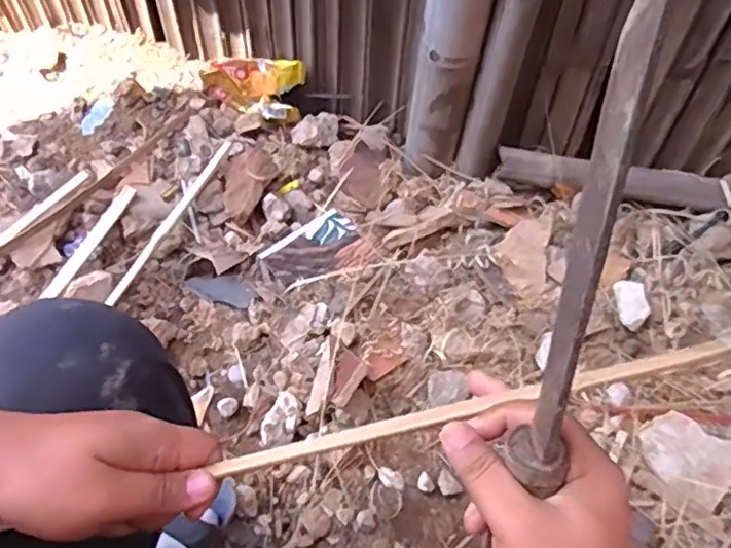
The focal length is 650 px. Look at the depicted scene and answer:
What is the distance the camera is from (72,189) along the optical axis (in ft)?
2.88

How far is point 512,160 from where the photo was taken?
2.995ft

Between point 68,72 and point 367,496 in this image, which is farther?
point 68,72

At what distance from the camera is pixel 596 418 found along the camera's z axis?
0.81 meters

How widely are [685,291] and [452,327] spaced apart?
12.07 inches

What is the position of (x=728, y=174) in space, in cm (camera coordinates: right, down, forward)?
(50.3, -13.7, 93.1)

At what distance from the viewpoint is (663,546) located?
757mm

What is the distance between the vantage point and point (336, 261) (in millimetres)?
889

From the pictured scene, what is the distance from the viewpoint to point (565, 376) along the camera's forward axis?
0.29 m

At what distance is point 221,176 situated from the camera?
915 millimetres

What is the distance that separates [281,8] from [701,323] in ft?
2.28

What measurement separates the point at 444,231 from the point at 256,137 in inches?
12.29

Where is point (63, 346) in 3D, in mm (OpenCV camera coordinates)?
(-197, 48, 412)

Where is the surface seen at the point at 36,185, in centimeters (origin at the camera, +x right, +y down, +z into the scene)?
(-45.6, -12.2, 88.3)

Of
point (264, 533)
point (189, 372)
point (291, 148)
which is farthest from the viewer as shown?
point (291, 148)

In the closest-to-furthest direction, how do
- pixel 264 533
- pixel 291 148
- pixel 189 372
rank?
pixel 264 533 → pixel 189 372 → pixel 291 148

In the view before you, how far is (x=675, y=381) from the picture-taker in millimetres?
847

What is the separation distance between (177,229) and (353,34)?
1.181ft

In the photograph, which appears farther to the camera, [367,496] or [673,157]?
[673,157]

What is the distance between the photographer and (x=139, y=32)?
0.97 m

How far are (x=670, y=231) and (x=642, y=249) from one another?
0.05 m

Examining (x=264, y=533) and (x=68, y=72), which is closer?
(x=264, y=533)

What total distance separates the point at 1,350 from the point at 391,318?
520 mm
